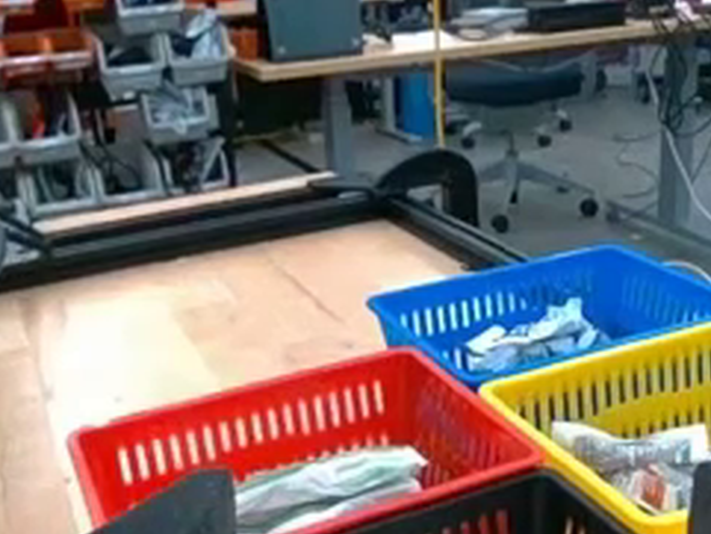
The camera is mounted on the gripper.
How far off is the spot at (594, 290) from whoever took this picture?
1. 0.2 m
2. 0.5 m
3. 0.3 m
4. 1.0 m
2.

Please tell me the depth of the spot at (311, 7) as seen from the camera.
1. 2.4 m
2. 5.2 m
1.

Could you estimate how far the spot at (325, 104) is from the camera?
1. 3.9 m
2. 2.7 m
2.

What's the distance from my viewpoint to the spot at (650, 160)?
1. 2.5 m
2. 3.9 m
3. 5.9 m
2.

Estimate depth: the spot at (429, 308).
1. 0.7 m
2. 0.5 m
2.

camera to the spot at (529, 476) distance pls
1. 0.3 m
2. 0.7 m
1.

The spot at (101, 101) is less than 6 m from camera, true?
1. Yes
2. No
1.

Give me the direct distance from the spot at (650, 160) to the spot at (311, 7).
1. 1.9 m
2. 3.9 m
1.

